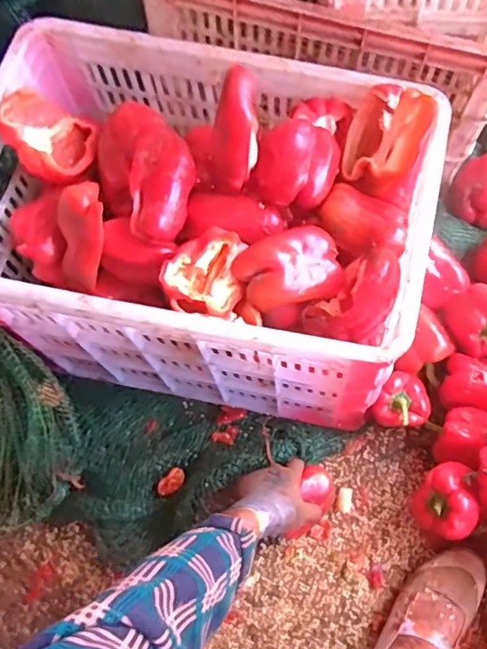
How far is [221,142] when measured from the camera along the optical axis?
2.040 feet

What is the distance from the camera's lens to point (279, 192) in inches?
24.80

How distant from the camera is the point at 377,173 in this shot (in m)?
0.64

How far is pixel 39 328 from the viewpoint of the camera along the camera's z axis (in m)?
0.67

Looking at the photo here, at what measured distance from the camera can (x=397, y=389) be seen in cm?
67.3

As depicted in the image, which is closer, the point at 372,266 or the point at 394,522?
the point at 372,266

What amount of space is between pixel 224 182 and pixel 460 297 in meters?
0.36

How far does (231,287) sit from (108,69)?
0.35 meters

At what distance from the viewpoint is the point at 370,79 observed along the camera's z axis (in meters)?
0.65

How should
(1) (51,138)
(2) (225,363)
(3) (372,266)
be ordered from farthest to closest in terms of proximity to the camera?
1. (1) (51,138)
2. (2) (225,363)
3. (3) (372,266)

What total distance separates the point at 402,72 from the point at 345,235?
268 millimetres

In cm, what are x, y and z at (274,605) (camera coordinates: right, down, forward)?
(4.2, 38.0, 64.4)

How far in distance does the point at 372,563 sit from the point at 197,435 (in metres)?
0.31

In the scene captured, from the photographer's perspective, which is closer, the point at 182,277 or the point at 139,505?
the point at 182,277

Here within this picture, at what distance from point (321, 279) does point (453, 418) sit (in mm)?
284

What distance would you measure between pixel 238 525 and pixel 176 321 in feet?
0.69

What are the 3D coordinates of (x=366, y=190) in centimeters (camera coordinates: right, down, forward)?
(15.6, -15.9, 65.1)

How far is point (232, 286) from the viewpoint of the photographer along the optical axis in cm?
59.2

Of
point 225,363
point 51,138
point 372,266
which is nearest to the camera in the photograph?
point 372,266

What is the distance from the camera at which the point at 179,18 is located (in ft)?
2.45

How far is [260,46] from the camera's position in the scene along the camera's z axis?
74.8 cm

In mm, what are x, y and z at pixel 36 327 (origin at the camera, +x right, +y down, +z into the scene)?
(-245, 11, 666)

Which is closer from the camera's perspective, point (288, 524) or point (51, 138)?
point (288, 524)
